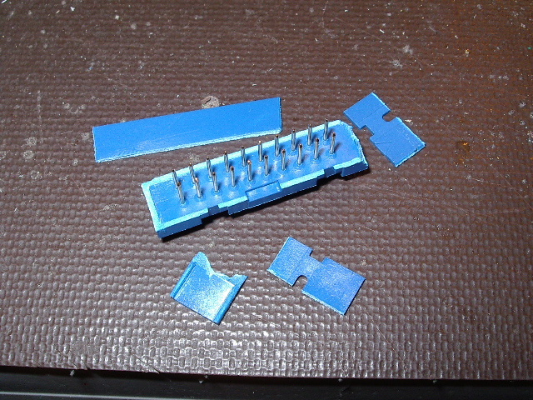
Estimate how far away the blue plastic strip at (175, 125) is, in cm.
12.5
